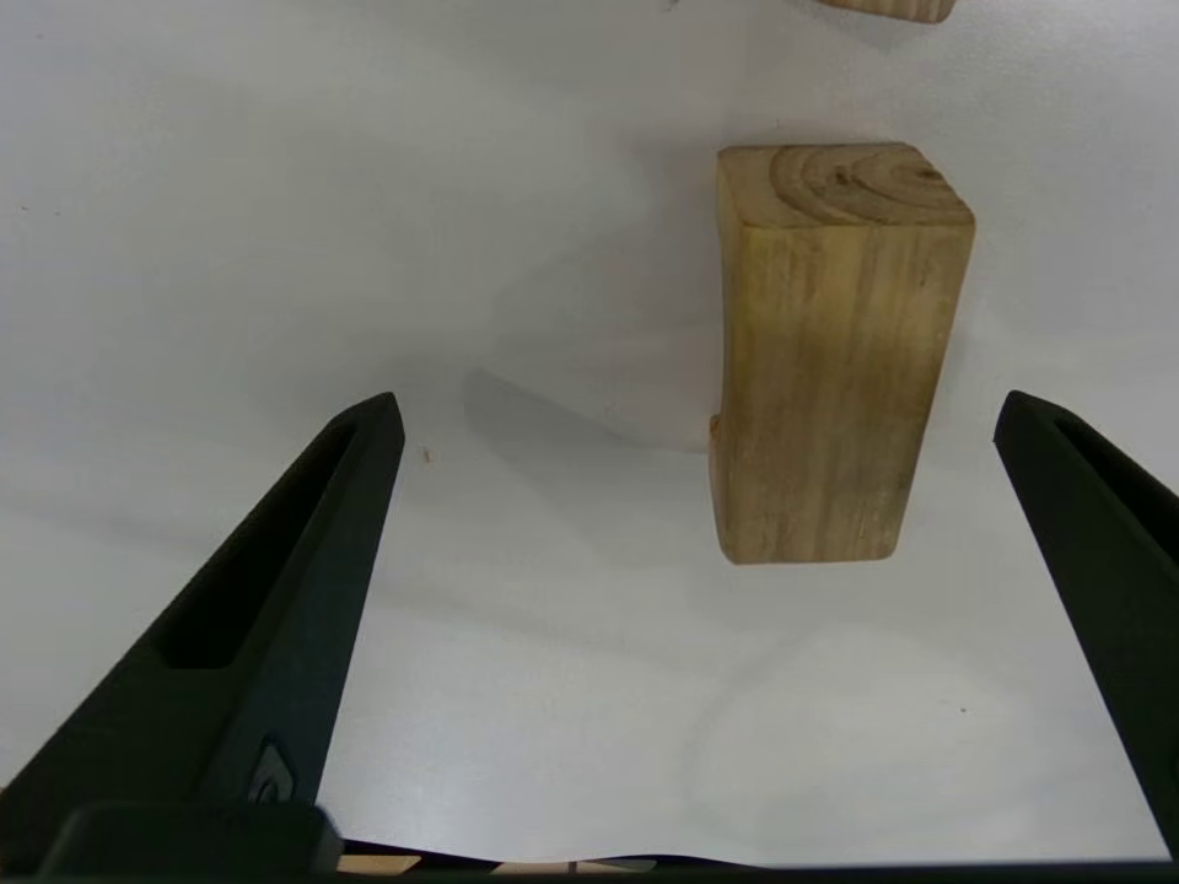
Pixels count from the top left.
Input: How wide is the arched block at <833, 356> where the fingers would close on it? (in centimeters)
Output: 3.0 centimeters
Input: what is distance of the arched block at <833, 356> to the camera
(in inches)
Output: 4.2 inches
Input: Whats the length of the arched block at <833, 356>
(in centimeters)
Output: 6.5 centimeters
